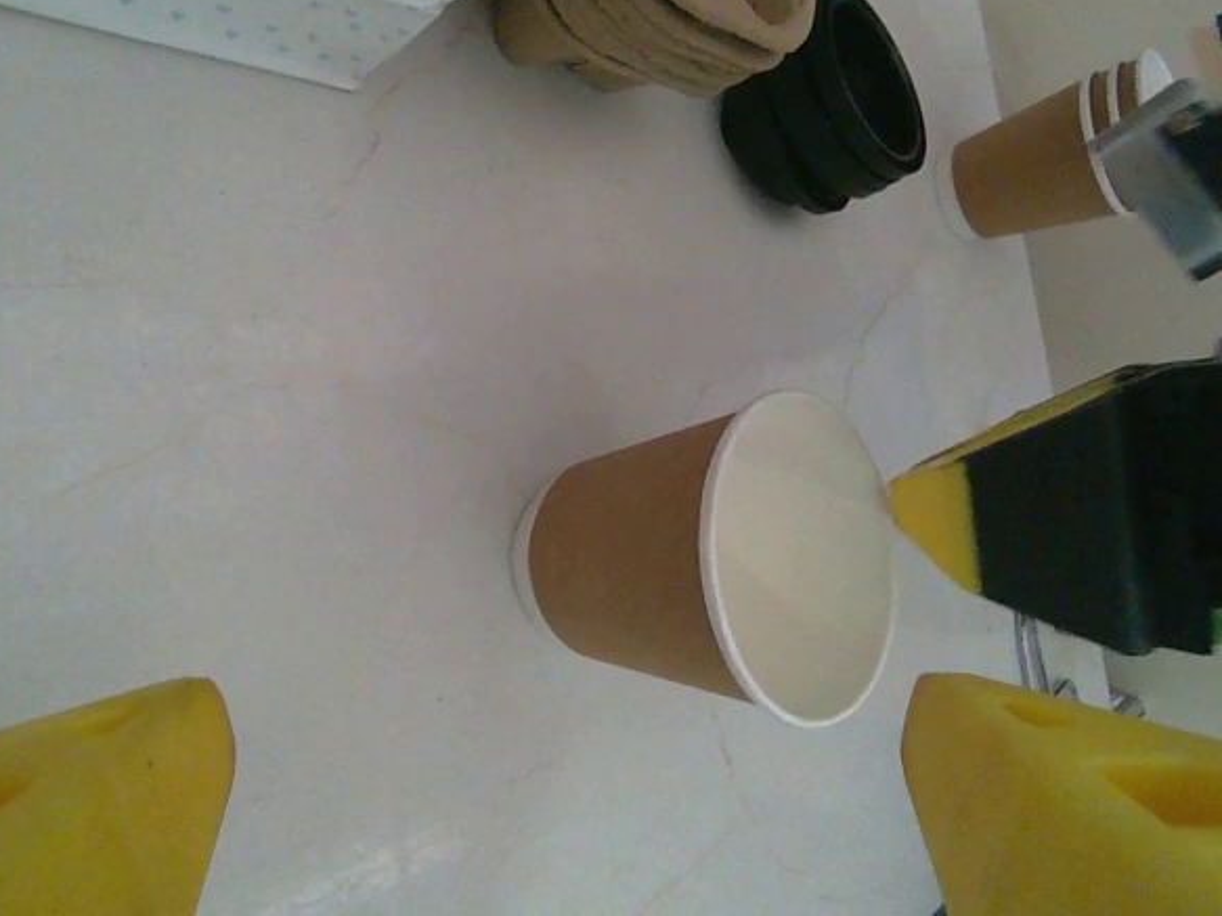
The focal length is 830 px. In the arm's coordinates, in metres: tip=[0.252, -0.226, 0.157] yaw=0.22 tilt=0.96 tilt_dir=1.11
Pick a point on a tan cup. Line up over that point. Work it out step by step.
Tan cup: pixel (711, 558)
Going straight down, the gripper lands at: (171, 665)
Gap right in the image ≈ 0.088 m
Gap up in the image ≈ 0.023 m
Image right, in the arm's axes = (cos(yaw), sin(yaw)) = (cos(0.22), sin(0.22)) = (0.976, 0.218)
Image up, in the arm's axes = (-sin(yaw), cos(yaw)) = (-0.218, 0.976)
Move = gap right × image right + gap up × image up = 0.088 × (0.976, 0.218) + 0.023 × (-0.218, 0.976) = (0.081, 0.042) m
New position = tip + move = (0.252, -0.226) + (0.081, 0.042) = (0.333, -0.184) m
Length of the move = √(0.081² + 0.042²) = 0.091 m
Already lined up (within 0.02 m)? 0.091 ≥ 0.02, so no
